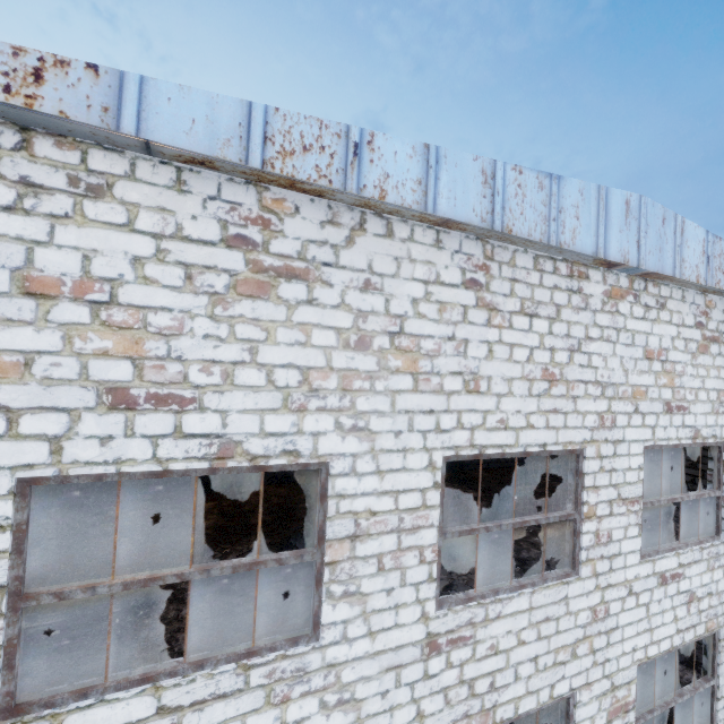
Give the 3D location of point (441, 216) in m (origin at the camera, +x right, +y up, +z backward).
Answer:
(1.01, 1.85, -4.60)

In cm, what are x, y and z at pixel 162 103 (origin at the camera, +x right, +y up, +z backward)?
(-185, 240, -336)

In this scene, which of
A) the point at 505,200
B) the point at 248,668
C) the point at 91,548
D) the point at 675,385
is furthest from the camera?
the point at 91,548

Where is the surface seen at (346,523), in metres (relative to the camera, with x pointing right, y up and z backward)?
(-0.19, -1.95, -4.39)

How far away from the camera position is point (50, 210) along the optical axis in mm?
3271

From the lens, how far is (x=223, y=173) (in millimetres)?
3840

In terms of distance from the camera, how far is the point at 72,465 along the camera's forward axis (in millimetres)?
3332

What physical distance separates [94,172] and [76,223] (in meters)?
0.52

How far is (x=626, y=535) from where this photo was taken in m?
6.49

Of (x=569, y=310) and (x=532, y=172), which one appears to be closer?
(x=532, y=172)

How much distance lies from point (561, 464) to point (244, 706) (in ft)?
56.1

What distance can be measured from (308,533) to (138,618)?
379cm

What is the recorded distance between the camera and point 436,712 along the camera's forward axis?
4.89 meters

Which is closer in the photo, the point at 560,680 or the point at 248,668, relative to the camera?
the point at 248,668

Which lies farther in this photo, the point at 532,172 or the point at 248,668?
the point at 532,172

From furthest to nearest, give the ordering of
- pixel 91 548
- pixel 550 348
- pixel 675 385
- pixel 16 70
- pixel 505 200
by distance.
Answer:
pixel 91 548 > pixel 675 385 > pixel 550 348 > pixel 505 200 > pixel 16 70

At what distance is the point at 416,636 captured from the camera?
15.7 ft

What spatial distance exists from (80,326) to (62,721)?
360 centimetres

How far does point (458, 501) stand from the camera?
490 inches

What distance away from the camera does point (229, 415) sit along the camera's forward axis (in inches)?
152

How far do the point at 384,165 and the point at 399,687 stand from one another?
6525 mm

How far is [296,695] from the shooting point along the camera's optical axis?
4145mm

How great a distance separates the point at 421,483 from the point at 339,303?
2.58 m
